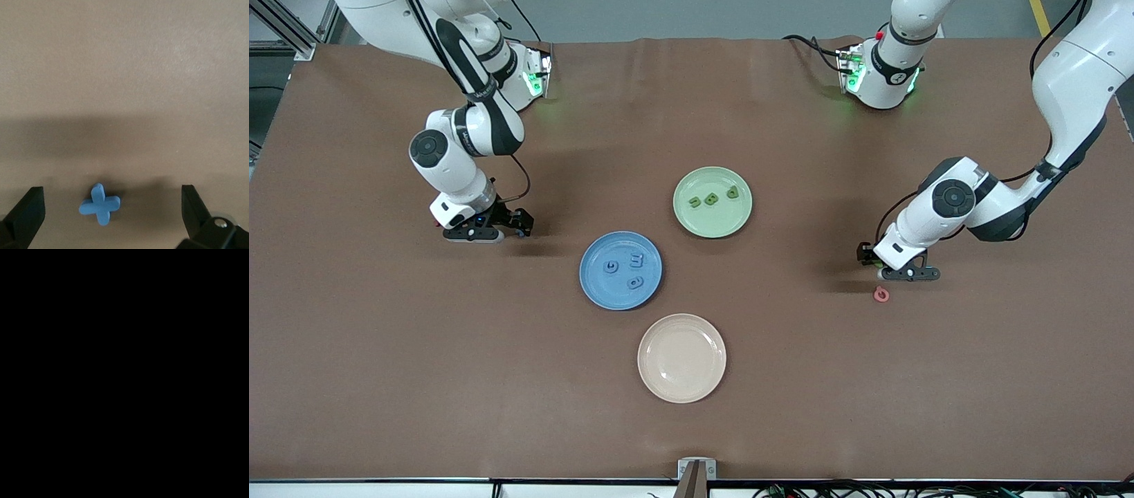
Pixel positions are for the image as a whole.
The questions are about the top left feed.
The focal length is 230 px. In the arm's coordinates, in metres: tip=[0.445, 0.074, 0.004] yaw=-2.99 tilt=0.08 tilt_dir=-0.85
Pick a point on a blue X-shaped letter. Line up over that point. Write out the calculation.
Blue X-shaped letter: pixel (99, 203)
Spot straight below the gripper: (114, 184)
Error right in the image ~ -0.010 m
Error up in the image ~ -0.013 m
Image right, in the arm's axes = (cos(yaw), sin(yaw)) = (cos(-2.99), sin(-2.99)) = (-0.989, -0.151)
Image up, in the arm's axes = (-sin(yaw), cos(yaw)) = (0.151, -0.989)
Move = error right * image right + error up * image up = -0.010 * (-0.989, -0.151) + (-0.013) * (0.151, -0.989) = (0.008, 0.014) m
Target = tip + move = (0.445, 0.074) + (0.008, 0.014) = (0.453, 0.088) m
Length of the move = sqrt(0.008**2 + 0.014**2) = 0.016 m
Lined up before moving (within 0.02 m)? 0.016 < 0.02, so yes
